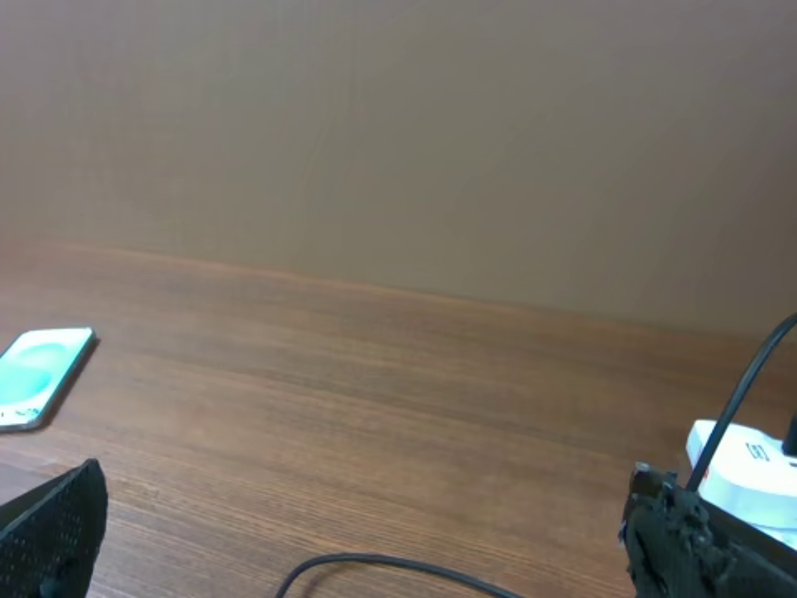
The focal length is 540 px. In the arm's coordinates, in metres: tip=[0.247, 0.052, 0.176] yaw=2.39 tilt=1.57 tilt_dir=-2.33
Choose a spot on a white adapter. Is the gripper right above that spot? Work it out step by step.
White adapter: at (779, 490)
Where the gripper would land: below the picture
Error right in the picture ≈ 0.226 m
Error up in the picture ≈ 0.147 m
Picture right, in the arm's axes = (cos(yaw), sin(yaw)) = (cos(2.39), sin(2.39)) = (-0.731, 0.683)
Picture up, in the arm's axes = (-sin(yaw), cos(yaw)) = (-0.683, -0.731)
Move = error right × picture right + error up × picture up = 0.226 × (-0.731, 0.683) + 0.147 × (-0.683, -0.731) = (-0.266, 0.047) m
Target = tip + move = (0.247, 0.052) + (-0.266, 0.047) = (-0.019, 0.099) m
Distance to move = √((-0.266)² + 0.047²) = 0.270 m
Lined up (within 0.02 m)? 0.270 ≥ 0.02, so no
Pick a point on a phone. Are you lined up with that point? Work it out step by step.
Phone: at (9, 404)
Where the gripper would land: below the picture
Error right in the picture ≈ -0.268 m
Error up in the picture ≈ 0.264 m
Picture right, in the arm's axes = (cos(yaw), sin(yaw)) = (cos(2.39), sin(2.39)) = (-0.731, 0.683)
Picture up, in the arm's axes = (-sin(yaw), cos(yaw)) = (-0.683, -0.731)
Move = error right × picture right + error up × picture up = -0.268 × (-0.731, 0.683) + 0.264 × (-0.683, -0.731) = (0.016, -0.376) m
Target = tip + move = (0.247, 0.052) + (0.016, -0.376) = (0.263, -0.324) m
Distance to move = √(0.016² + (-0.376)²) = 0.376 m
Lined up (within 0.02 m)? 0.376 ≥ 0.02, so no
